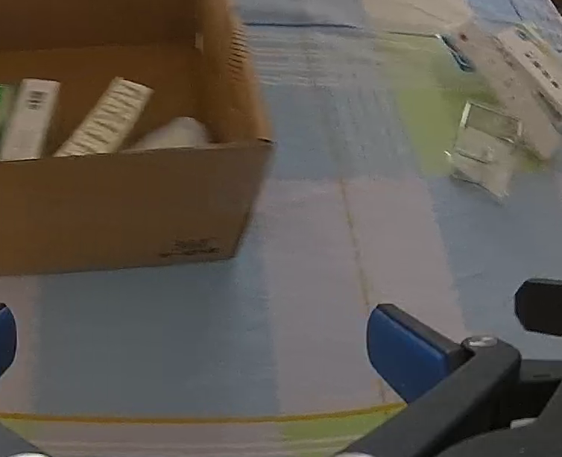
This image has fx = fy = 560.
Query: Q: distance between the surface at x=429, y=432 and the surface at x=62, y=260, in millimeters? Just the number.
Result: 294
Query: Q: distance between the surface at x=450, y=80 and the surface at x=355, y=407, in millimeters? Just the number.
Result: 330
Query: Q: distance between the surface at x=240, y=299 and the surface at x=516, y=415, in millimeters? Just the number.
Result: 279
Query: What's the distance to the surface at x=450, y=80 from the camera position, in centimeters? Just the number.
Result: 51.7
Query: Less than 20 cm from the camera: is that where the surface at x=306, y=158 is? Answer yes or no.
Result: no
